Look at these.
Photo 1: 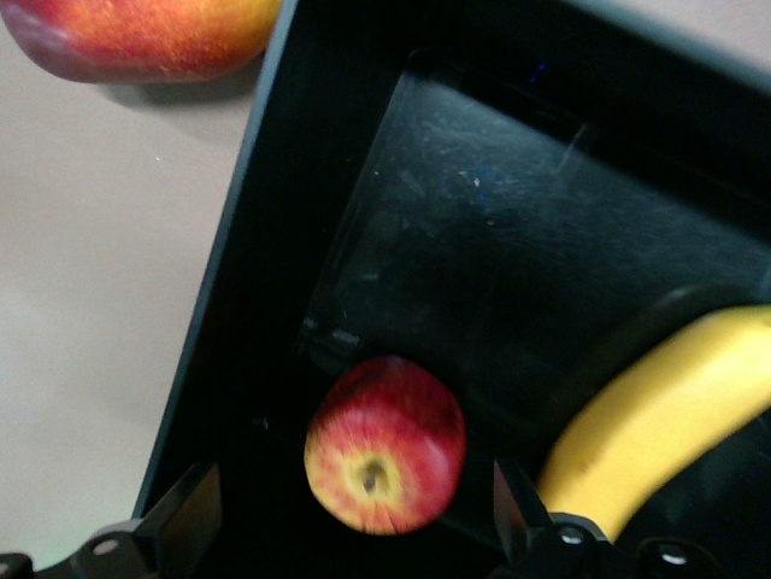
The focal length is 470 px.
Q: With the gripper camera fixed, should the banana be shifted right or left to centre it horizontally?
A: Left.
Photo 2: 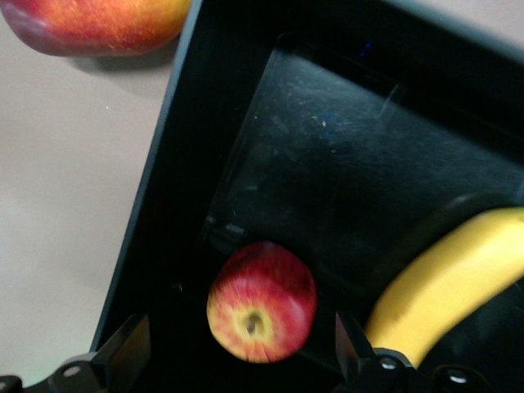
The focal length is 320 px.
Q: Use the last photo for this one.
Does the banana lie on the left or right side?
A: Right.
